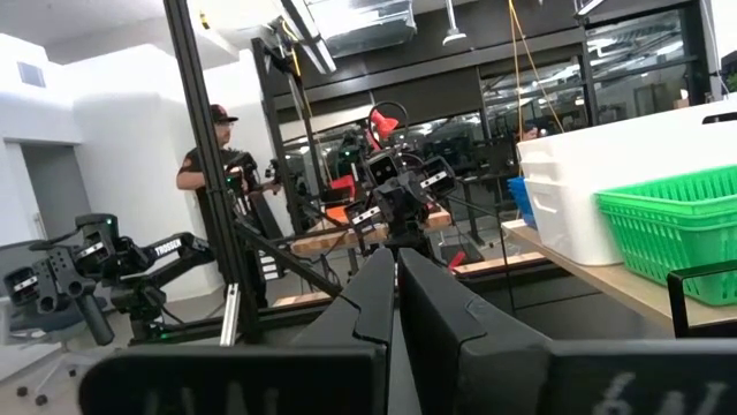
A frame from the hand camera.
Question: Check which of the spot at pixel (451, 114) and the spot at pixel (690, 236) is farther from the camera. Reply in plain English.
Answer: the spot at pixel (451, 114)

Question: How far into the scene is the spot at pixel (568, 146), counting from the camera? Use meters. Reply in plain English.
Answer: 0.358 m from the camera.

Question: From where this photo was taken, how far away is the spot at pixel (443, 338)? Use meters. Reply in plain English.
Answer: It's about 0.068 m away.

